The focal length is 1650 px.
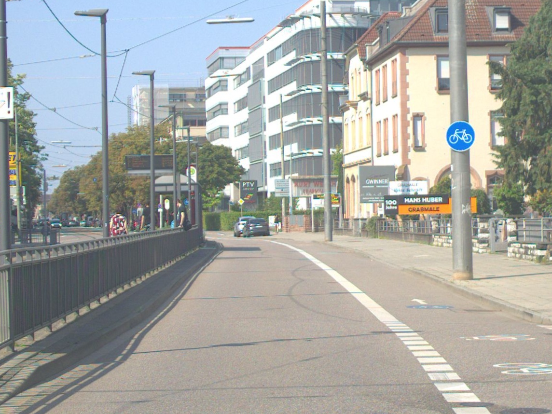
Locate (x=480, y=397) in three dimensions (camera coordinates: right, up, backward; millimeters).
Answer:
(1605, -1490, -12964)

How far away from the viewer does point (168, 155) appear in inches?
2084

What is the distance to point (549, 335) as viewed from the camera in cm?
1870

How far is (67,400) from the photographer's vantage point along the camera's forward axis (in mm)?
13116

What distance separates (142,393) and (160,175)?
39.5 m

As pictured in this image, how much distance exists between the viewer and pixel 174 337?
63.7ft

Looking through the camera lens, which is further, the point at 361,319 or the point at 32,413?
the point at 361,319

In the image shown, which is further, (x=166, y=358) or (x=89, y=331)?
(x=89, y=331)

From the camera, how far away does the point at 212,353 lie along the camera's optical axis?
17176 mm

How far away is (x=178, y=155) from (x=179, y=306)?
87.7ft

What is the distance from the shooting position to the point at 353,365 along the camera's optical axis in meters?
15.4

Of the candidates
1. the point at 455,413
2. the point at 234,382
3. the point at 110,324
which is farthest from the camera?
the point at 110,324

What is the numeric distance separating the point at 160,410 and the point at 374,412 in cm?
162

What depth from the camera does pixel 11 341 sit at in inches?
583

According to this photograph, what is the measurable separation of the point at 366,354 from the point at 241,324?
5.16 m

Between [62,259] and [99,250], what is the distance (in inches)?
152

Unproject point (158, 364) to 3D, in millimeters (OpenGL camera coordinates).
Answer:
(-1155, -1532, -16165)

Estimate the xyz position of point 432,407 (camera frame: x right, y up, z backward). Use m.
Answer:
(1.18, -1.50, -12.40)

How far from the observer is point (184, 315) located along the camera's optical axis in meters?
23.7

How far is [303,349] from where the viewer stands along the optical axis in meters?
17.4

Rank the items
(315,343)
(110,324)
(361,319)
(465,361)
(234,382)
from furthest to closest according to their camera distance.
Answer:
(361,319), (110,324), (315,343), (465,361), (234,382)

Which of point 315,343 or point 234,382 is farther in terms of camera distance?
point 315,343

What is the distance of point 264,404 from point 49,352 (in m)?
3.78
